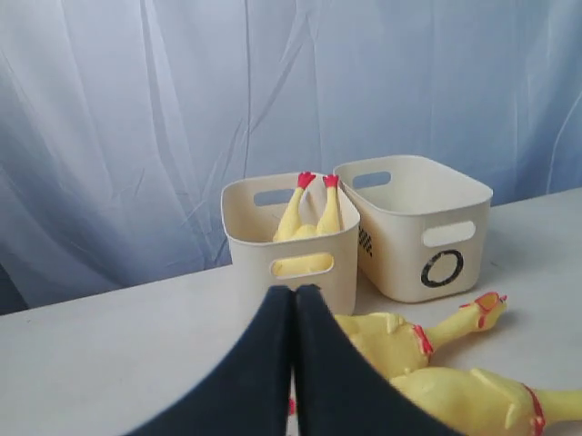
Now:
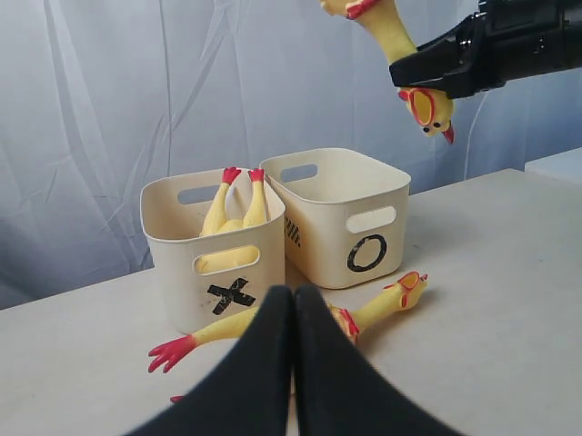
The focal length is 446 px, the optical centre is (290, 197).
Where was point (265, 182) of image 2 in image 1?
[340, 188]
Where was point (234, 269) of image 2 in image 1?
[307, 275]
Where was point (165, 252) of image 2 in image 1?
[244, 254]
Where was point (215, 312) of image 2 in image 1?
hidden
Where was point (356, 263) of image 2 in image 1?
[430, 278]
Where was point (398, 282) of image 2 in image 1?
[476, 301]
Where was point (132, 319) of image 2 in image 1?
[208, 313]
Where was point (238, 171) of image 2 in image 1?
[313, 176]
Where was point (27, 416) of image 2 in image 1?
[115, 397]
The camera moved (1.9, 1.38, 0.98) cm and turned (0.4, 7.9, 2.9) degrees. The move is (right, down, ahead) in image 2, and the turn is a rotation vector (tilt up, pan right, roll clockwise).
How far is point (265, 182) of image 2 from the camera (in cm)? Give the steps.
Same point in image 1: (340, 188)
Lens distortion: small
Without the rotation = (340, 188) rotated by (-0.4, -7.9, -2.9) degrees = (278, 190)
Disparity in x = 278 - 265 = 13 px
Pixels from centre = 278 - 290 = -12 px
Depth = (focal length * move right - pixels from centre * move ahead) / disparity = (446 * 1.9 - (-12) * 0.98) / 13 = (847.4 - (-11.76)) / 13 = 859.16 / 13 = 66.1 cm
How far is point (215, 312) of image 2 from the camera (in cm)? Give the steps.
Same point in image 1: hidden, so can't triangulate
Estimated depth ≈ 55.4 cm
